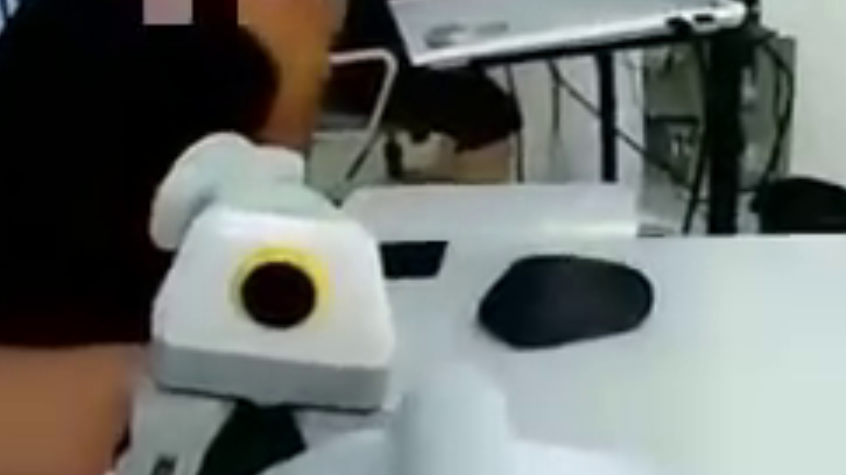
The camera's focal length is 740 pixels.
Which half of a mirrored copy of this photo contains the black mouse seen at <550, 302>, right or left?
left
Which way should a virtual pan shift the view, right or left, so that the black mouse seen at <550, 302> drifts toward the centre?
right
